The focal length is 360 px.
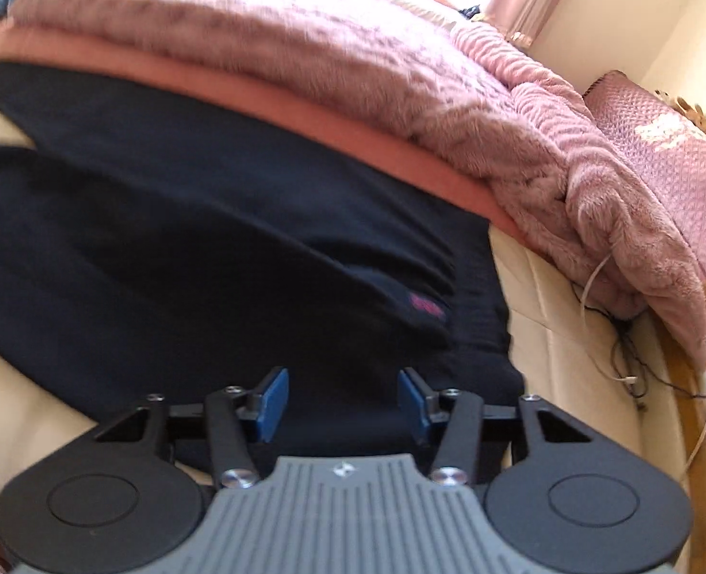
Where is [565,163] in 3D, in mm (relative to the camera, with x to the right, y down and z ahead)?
(312, -181, 437)

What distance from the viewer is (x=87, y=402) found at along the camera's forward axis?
6.23 inches

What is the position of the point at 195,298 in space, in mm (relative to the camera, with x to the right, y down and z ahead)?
(-105, 8, 223)

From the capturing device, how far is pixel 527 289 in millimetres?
397

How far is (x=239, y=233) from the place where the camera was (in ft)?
0.80

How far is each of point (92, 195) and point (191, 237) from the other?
105 mm

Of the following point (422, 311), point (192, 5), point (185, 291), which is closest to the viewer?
point (185, 291)

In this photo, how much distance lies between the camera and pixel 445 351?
26.7 cm

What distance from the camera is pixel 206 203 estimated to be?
24.5 cm

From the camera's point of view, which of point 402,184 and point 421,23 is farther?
point 421,23

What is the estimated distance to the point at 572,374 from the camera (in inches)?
13.18

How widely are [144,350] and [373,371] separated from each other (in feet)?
0.50

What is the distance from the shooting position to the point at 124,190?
236 mm

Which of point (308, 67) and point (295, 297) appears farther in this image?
point (308, 67)

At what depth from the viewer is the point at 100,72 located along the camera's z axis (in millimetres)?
349

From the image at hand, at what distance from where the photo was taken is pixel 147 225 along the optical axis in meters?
0.23

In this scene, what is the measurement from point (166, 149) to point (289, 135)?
0.15 metres

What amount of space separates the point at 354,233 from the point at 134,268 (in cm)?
18.4

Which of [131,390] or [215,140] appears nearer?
[131,390]

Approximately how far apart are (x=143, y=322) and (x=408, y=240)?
24.4 centimetres

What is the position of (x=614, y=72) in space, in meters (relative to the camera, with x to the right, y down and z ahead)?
(1.551, -1.266, 1.401)

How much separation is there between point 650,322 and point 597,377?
176 mm

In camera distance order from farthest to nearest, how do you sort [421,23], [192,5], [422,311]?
[421,23], [192,5], [422,311]
